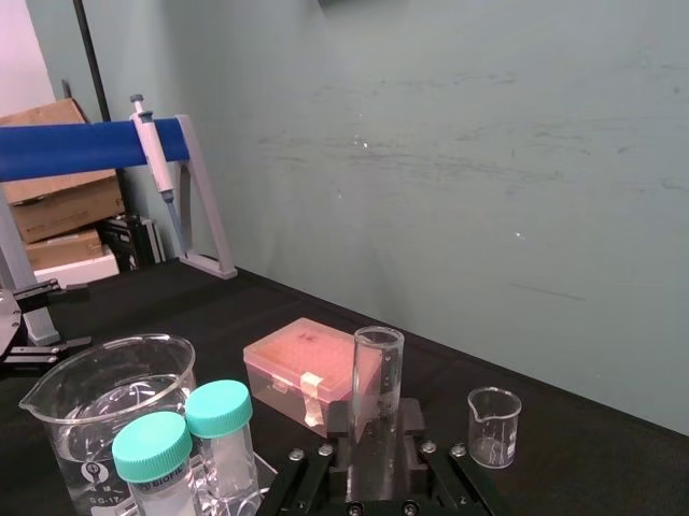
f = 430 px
(1) Now determine: the spot at pixel (448,230) or the spot at pixel (669,269), which is farther from the camera?
Solution: Probably the spot at pixel (448,230).
(2) closest to cam between the spot at pixel (568,208) and the spot at pixel (39,59)?
Solution: The nearer one is the spot at pixel (568,208).
(3) Is the spot at pixel (55,238) more than 4 m from where the picture was taken?
Solution: No.
